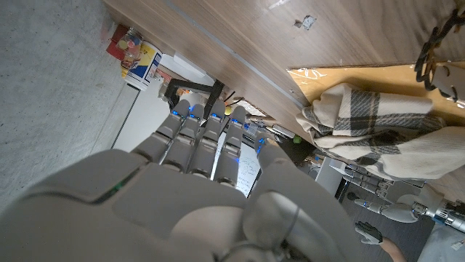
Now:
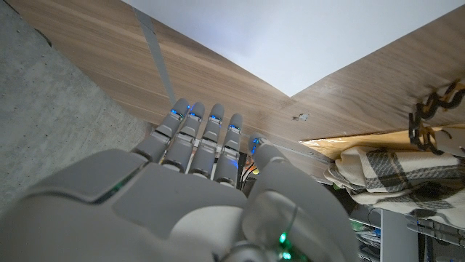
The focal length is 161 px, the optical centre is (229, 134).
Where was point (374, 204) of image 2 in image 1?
[331, 148]
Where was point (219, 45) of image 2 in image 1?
out of view
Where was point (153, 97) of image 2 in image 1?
out of view
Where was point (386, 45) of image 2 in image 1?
out of view
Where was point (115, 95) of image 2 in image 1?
out of view
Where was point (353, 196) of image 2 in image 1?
[315, 139]
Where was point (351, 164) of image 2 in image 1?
[329, 103]
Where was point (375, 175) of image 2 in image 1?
[349, 115]
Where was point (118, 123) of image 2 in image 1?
out of view
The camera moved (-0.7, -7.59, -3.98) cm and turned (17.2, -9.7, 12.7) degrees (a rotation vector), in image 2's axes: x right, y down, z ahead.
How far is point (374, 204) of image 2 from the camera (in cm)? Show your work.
Match in image 1: (331, 148)
Lens distortion: small, but non-square pixels can throw off triangulation
Depth by eye ≈ 40.0 cm
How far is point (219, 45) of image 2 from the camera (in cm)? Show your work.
Match in image 1: out of view, so can't triangulate
Depth by eye ≈ 19.6 cm
